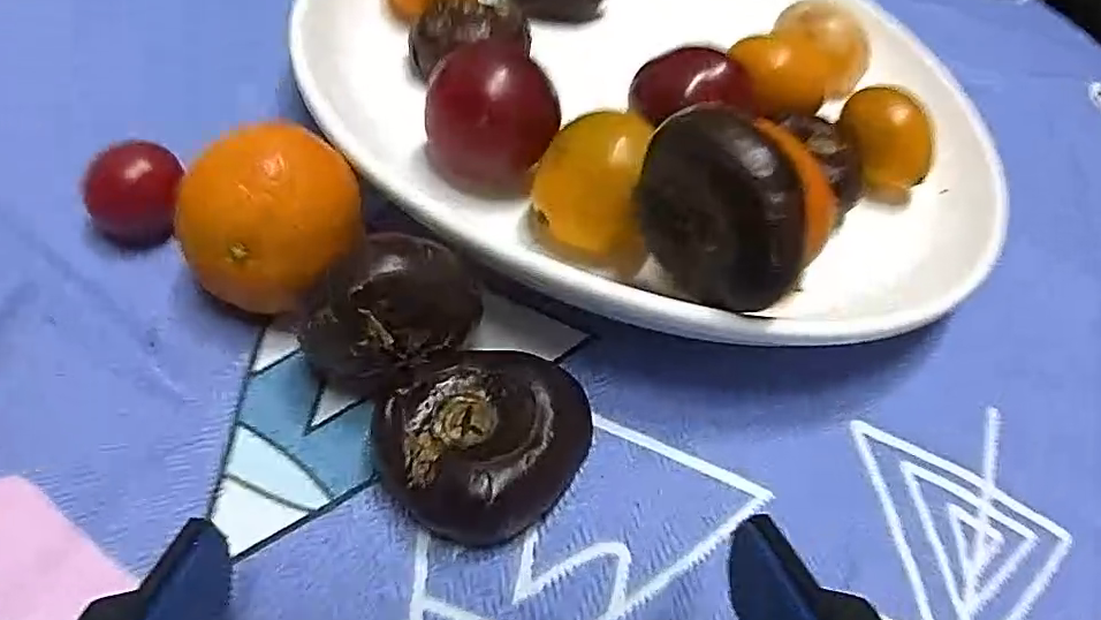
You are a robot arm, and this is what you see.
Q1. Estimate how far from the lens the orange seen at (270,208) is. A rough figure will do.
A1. Looks like 149mm.

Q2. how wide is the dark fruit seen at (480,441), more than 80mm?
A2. no

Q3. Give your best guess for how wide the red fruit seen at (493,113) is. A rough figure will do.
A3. 36mm or so.

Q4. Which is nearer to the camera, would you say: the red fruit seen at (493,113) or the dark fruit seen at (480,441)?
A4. The dark fruit, by the look of it.

